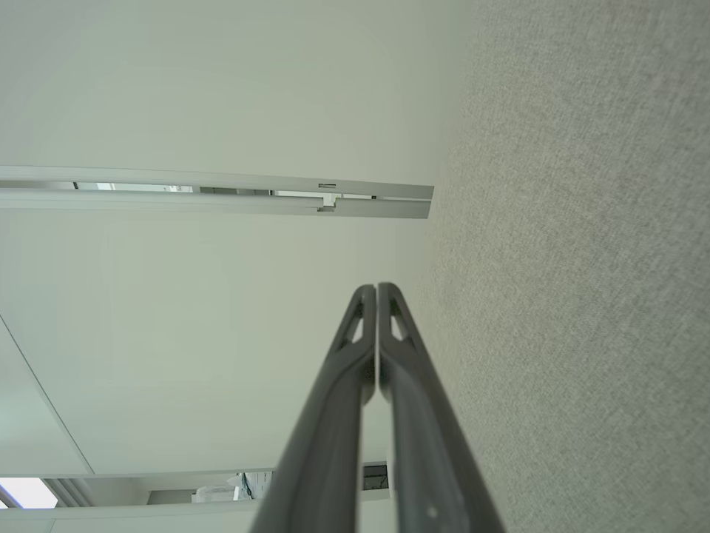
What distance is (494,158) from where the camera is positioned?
26.3cm

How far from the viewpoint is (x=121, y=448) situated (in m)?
1.152

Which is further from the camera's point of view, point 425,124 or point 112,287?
point 112,287

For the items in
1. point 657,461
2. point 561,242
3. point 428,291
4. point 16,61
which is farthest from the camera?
point 16,61

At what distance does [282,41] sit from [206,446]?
1.170m

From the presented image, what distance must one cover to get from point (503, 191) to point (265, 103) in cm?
54.3

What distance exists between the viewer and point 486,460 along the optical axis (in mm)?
261

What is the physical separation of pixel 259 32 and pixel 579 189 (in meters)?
0.607

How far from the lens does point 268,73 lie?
63.0cm

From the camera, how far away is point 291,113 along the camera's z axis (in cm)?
66.9

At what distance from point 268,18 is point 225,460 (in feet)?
4.192

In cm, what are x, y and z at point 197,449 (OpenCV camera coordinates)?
(-51.4, 59.6, 118.9)

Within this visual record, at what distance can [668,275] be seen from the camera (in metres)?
0.132

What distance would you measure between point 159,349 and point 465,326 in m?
0.896

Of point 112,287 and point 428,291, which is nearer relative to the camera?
point 428,291

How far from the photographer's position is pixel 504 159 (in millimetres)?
249

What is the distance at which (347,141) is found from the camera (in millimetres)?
703

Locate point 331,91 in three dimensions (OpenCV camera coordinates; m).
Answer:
(-0.042, -0.314, 0.653)

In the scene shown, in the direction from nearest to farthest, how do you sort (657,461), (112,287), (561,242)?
1. (657,461)
2. (561,242)
3. (112,287)

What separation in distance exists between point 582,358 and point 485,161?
0.163 m

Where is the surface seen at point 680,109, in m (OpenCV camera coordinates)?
(0.121, -0.058, 0.128)

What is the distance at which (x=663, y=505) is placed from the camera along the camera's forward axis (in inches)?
5.27

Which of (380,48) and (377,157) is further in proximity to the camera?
(377,157)
